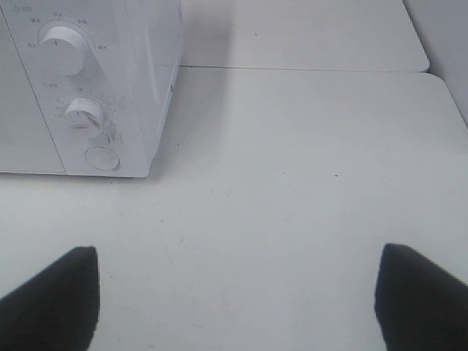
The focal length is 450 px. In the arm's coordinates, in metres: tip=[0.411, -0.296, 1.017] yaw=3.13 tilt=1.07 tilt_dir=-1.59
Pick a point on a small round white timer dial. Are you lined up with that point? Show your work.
Small round white timer dial: at (62, 49)
Where the gripper would land if lowered straight down: below the picture
Gap right in the picture ≈ -0.137 m
Gap up in the picture ≈ 0.256 m
Picture right, in the arm's axes = (cos(yaw), sin(yaw)) = (cos(3.13), sin(3.13)) = (-1.000, 0.012)
Picture up, in the arm's axes = (-sin(yaw), cos(yaw)) = (-0.012, -1.000)
Move = gap right · picture right + gap up · picture up = -0.137 · (-1.000, 0.012) + 0.256 · (-0.012, -1.000) = (0.134, -0.258) m
Goal = tip + move = (0.411, -0.296) + (0.134, -0.258) = (0.545, -0.554) m
Distance to move = √(0.134² + (-0.258)²) = 0.291 m
Lined up (within 0.02 m)? 0.291 ≥ 0.02, so no
